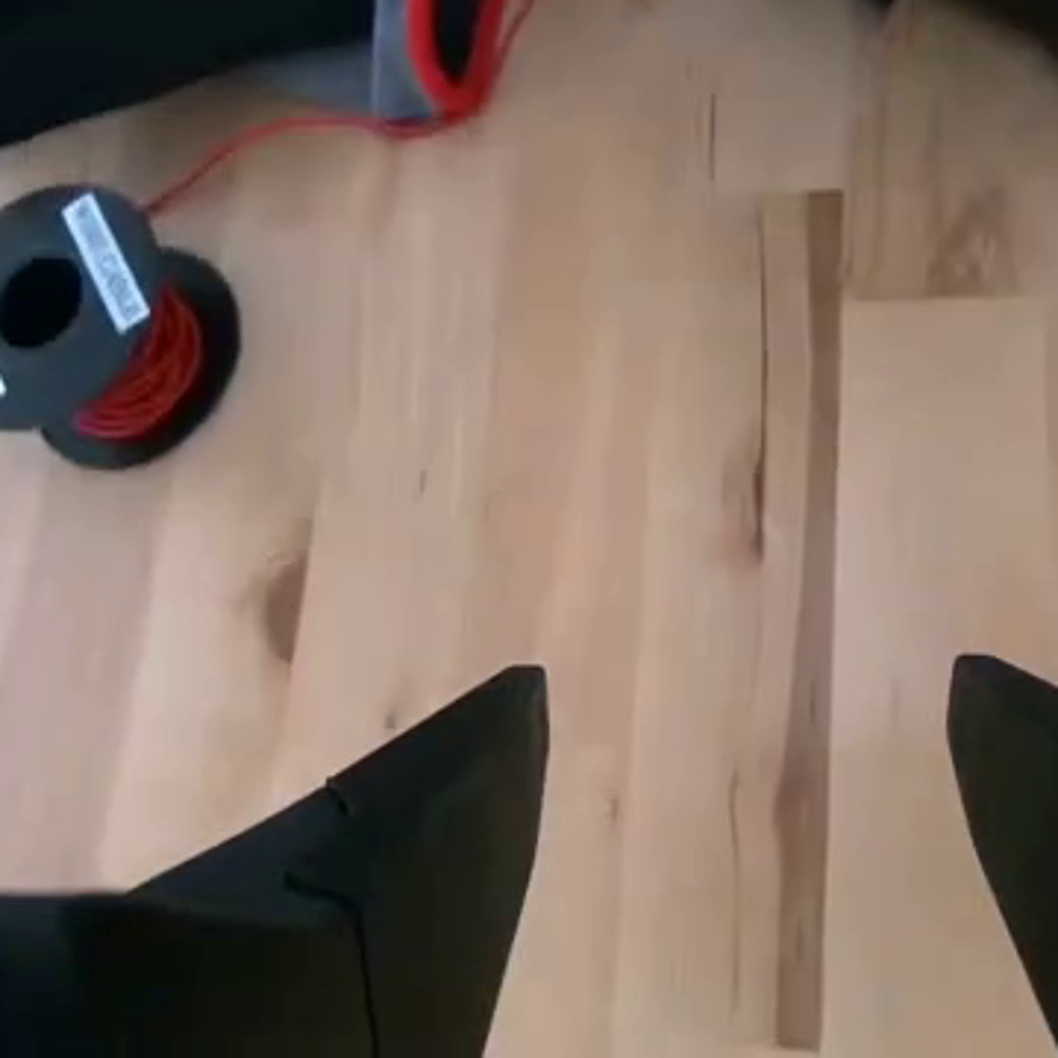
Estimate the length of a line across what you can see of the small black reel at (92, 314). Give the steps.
True size ≈ 5.9 cm
Edges: (36, 427), (143, 214)
Apparent size = sqrt((143 - 36)^2 + (427 - 214)^2) = 238 px
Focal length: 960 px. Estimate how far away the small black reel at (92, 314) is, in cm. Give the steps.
Depth = focal length * true size / apparent size = 960 * 5.9 / 238 = 23.8 cm
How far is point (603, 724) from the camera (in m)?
0.216
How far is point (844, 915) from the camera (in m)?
0.196
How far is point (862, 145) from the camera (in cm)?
24.0
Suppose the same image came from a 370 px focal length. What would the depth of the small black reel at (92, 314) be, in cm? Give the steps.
Depth = focal length * true size / apparent size = 370 * 5.9 / 238 = 9.2 cm
